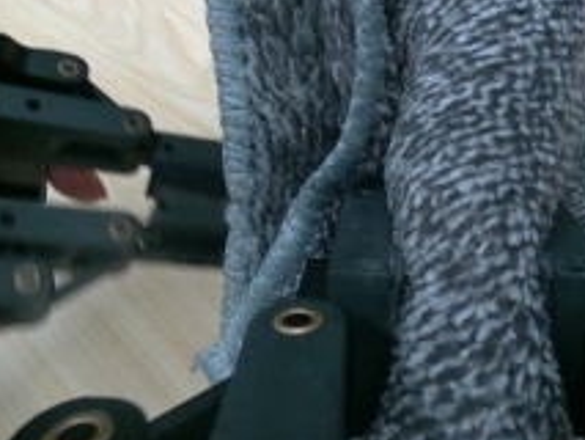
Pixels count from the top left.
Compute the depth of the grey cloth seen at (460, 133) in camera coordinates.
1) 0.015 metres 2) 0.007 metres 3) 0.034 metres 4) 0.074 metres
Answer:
4
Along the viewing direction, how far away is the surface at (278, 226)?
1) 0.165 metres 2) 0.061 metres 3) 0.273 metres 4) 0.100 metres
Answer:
4
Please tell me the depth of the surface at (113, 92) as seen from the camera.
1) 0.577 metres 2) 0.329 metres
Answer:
2
